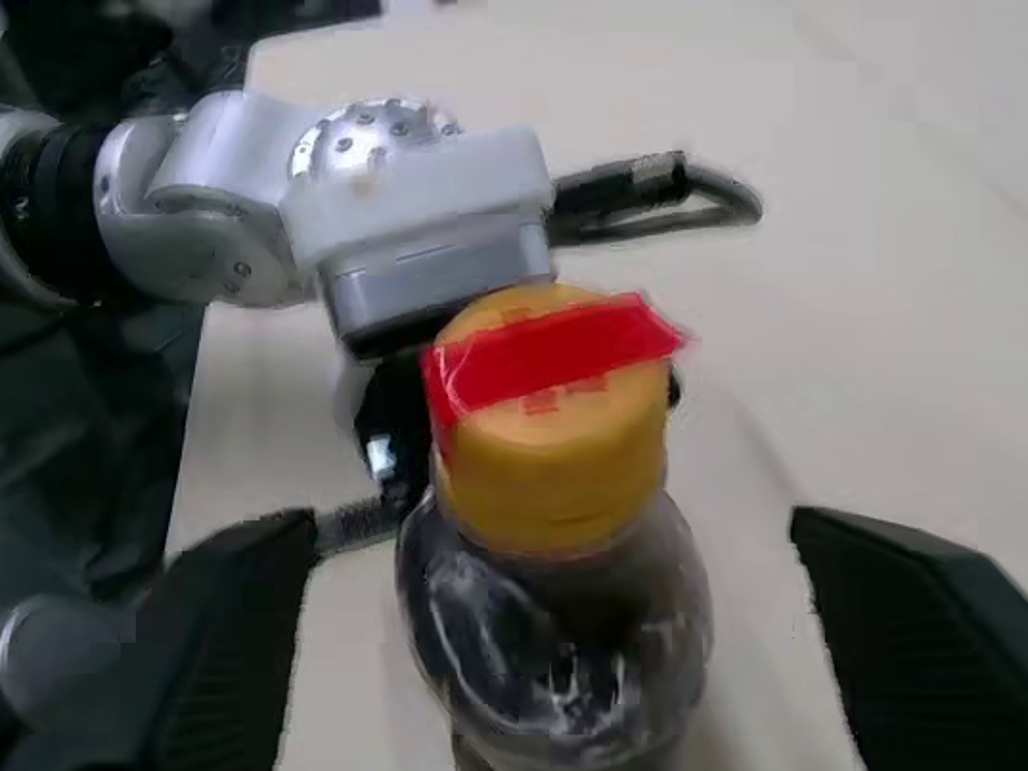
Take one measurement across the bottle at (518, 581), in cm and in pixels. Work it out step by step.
Physical size ≈ 4.8 cm
Edges: (400, 595), (699, 562)
Apparent size = √((699 − 400)² + (595 − 562)²) = 301 px
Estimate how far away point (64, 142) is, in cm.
24.8
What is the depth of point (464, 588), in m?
0.110
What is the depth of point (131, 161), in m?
0.236
